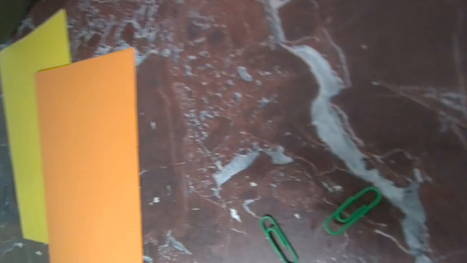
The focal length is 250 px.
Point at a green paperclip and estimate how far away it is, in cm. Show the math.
Pixel: (362, 211)
Endpoints: (326, 231), (377, 189)
Size in pixels = √((377 - 326)² + (231 - 189)²) = 66 px
True size ≈ 2.9 cm
Depth = focal length · true size / size in pixels = 250 · 2.9 / 66 = 11.0 cm
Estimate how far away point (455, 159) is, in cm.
9.8
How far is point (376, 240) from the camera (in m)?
0.114
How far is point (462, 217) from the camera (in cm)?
9.8
